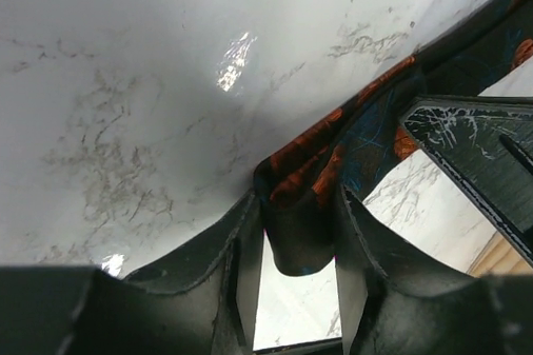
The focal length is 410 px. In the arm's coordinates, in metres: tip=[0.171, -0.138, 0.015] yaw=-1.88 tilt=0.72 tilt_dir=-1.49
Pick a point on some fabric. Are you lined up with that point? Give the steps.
Fabric: pixel (351, 149)
Spot straight below the gripper: (297, 196)
Offset right in the picture ≈ 0.027 m
Offset up in the picture ≈ 0.009 m
Picture right, in the arm's axes = (cos(yaw), sin(yaw)) = (cos(-1.88), sin(-1.88)) = (-0.304, -0.953)
Picture up, in the arm's axes = (-sin(yaw), cos(yaw)) = (0.953, -0.304)
Move = offset right · picture right + offset up · picture up = 0.027 · (-0.304, -0.953) + 0.009 · (0.953, -0.304) = (0.000, -0.028) m
New position = tip + move = (0.171, -0.138) + (0.000, -0.028) = (0.171, -0.166) m
Distance to move = √(0.000² + (-0.028)²) = 0.028 m
Lined up (within 0.02 m)? 0.028 ≥ 0.02, so no
